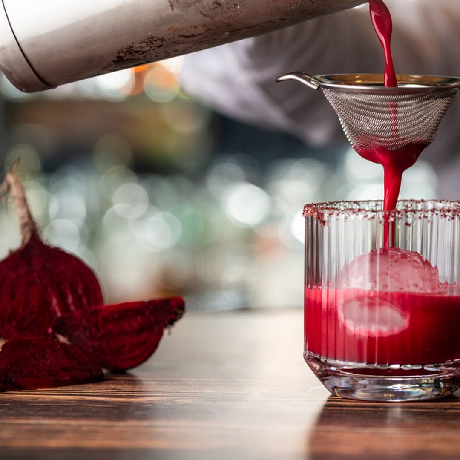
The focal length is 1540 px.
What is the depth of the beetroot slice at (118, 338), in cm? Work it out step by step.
Edges: (52, 327), (185, 308)
Physical size ≈ 7.2 cm
Size in the image = √((185 − 52)² + (327 − 308)²) = 134 px
Depth = focal length × physical size ÷ size in the image = 1540 × 7.2 ÷ 134 = 82.7 cm
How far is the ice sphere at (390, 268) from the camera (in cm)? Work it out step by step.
Edges: (340, 275), (439, 280)
Physical size ≈ 4.7 cm
Size in the image = √((439 − 340)² + (280 − 275)²) = 99 px
Depth = focal length × physical size ÷ size in the image = 1540 × 4.7 ÷ 99 = 73.1 cm
